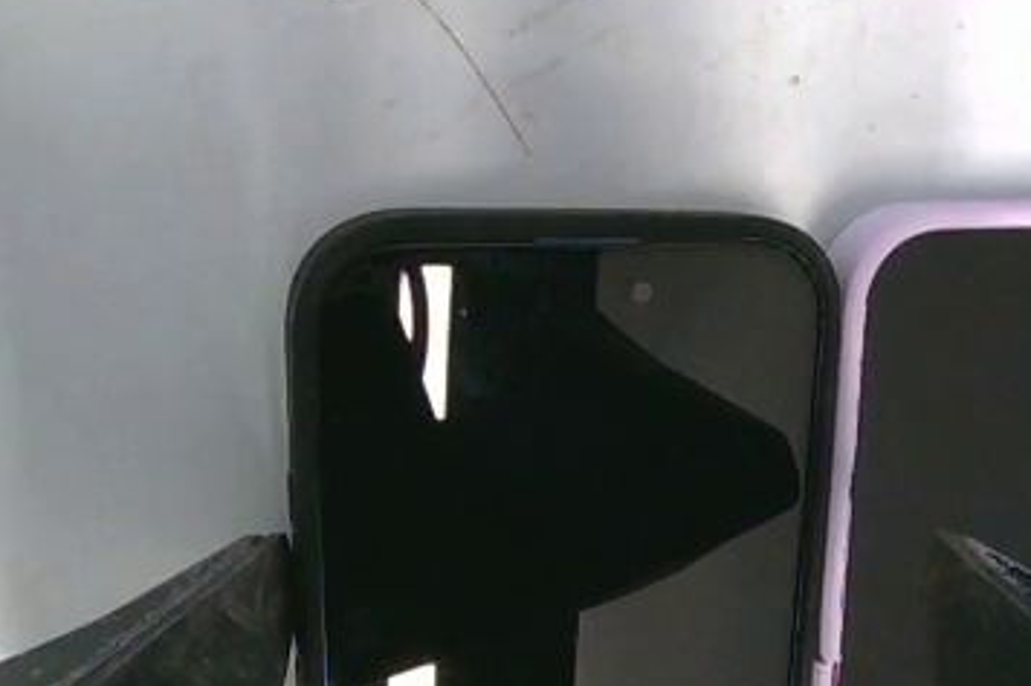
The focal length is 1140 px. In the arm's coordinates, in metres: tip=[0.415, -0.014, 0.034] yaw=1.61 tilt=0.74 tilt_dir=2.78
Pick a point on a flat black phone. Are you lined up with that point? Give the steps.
Flat black phone: pixel (548, 600)
Going straight down, the gripper lands at: (573, 528)
Error right in the picture ≈ -0.004 m
Error up in the picture ≈ -0.011 m
Picture right, in the arm's axes = (cos(yaw), sin(yaw)) = (cos(1.61), sin(1.61)) = (-0.039, 0.999)
Picture up, in the arm's axes = (-sin(yaw), cos(yaw)) = (-0.999, -0.039)
Move = error right × picture right + error up × picture up = -0.004 × (-0.039, 0.999) + (-0.011) × (-0.999, -0.039) = (0.011, -0.004) m
Goal = tip + move = (0.415, -0.014) + (0.011, -0.004) = (0.426, -0.018) m
Distance to move = √(0.011² + (-0.004)²) = 0.012 m
Lined up (within 0.02 m)? 0.012 < 0.02, so yes
